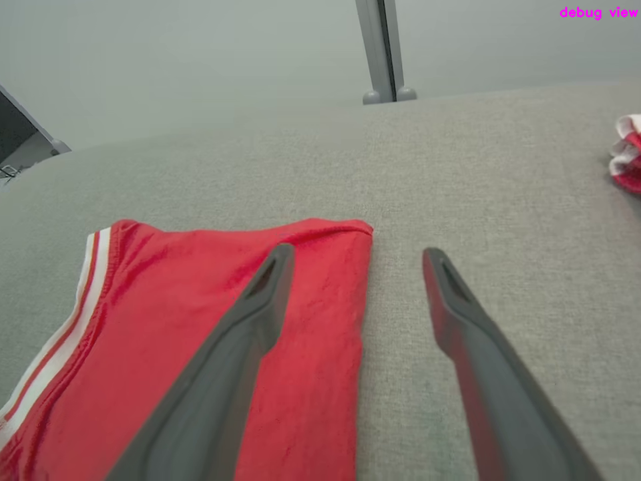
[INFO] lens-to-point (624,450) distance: 124 mm
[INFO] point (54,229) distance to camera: 394 mm
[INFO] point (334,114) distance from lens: 403 mm
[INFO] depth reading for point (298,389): 161 mm
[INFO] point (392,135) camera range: 325 mm
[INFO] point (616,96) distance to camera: 273 mm
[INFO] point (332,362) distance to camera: 165 mm
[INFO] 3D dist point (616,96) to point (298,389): 379 mm
